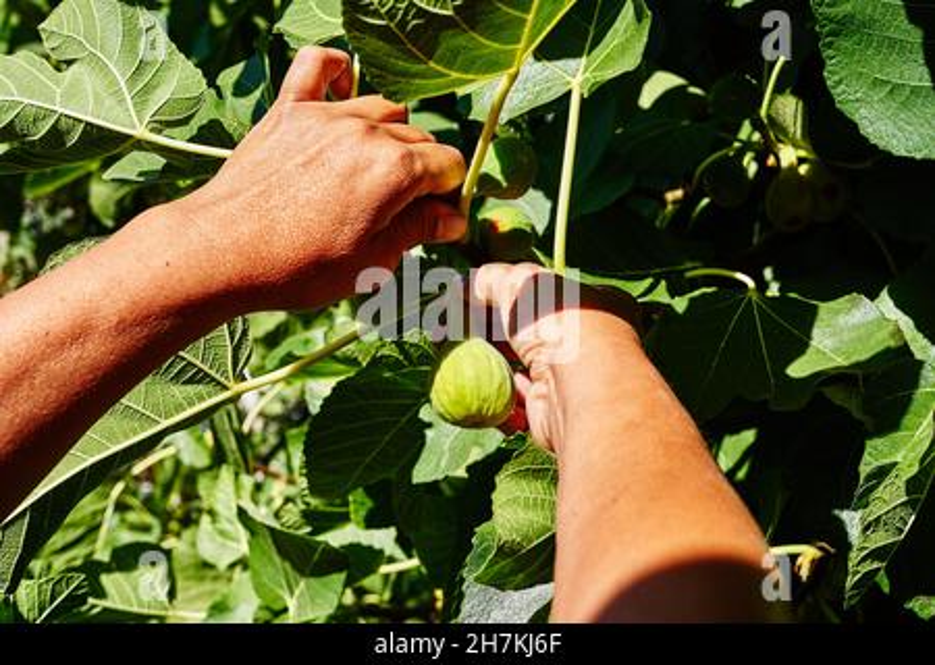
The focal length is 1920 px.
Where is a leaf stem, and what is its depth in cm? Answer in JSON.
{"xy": [568, 177], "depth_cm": 107.7}
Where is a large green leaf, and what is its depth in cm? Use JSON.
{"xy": [765, 346], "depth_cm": 112.3}
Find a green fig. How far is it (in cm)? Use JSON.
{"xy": [472, 385], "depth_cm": 101.7}
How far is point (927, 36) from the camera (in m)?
1.059
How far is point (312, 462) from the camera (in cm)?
122.1
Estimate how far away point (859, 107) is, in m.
1.074
